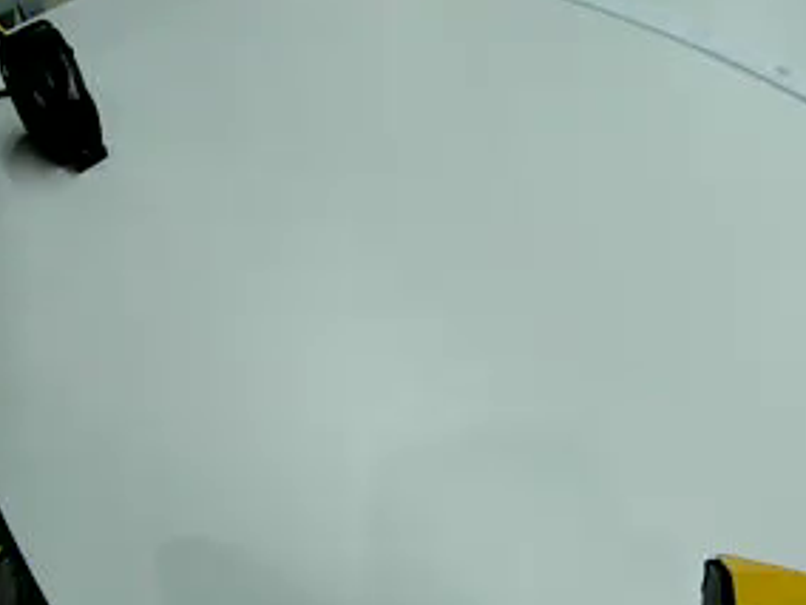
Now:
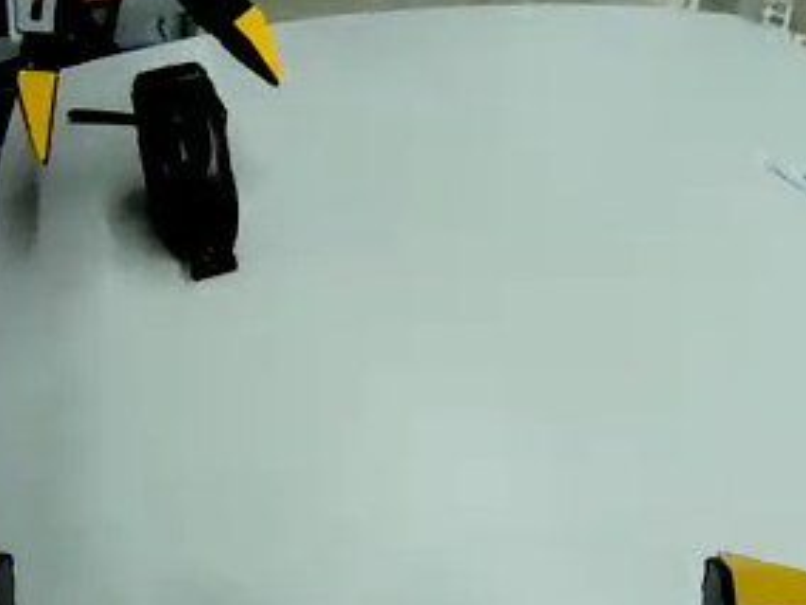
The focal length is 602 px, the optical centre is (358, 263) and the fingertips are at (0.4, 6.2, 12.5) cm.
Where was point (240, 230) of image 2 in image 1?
[104, 134]
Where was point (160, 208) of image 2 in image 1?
[37, 133]
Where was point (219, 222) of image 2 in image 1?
[88, 131]
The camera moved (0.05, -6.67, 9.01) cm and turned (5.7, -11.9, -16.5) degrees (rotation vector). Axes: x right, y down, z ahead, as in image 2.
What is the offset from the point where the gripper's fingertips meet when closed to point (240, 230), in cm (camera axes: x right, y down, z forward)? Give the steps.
Same point in image 1: (104, 134)
Lens distortion: too large to triangulate
Depth ≈ 32.0 cm
Right of the camera = (x - centre x) · depth / focal length = (240 - 358) · 32.0 / 602 = -6.3 cm
Down from the camera = (y - centre y) · depth / focal length = (230 - 263) · 32.0 / 602 = -1.8 cm
From the fingertips = (right, down, depth) - fingertips = (-6.3, -1.8, 32.0) - (0.4, 6.2, 12.5) = (-6.7, -8.0, 19.5) cm
Between the fingers? no
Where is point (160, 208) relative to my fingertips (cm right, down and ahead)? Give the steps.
Same point in image 1: (37, 133)
Lens distortion: too large to triangulate
Depth ≈ 30.2 cm
Right of the camera ≈ -10.3 cm
Down from the camera ≈ -2.9 cm
From the fingertips = (right, down, depth) - fingertips = (-10.3, -2.9, 30.2) - (0.4, 6.2, 12.5) = (-10.7, -9.1, 17.7) cm
Between the fingers? no
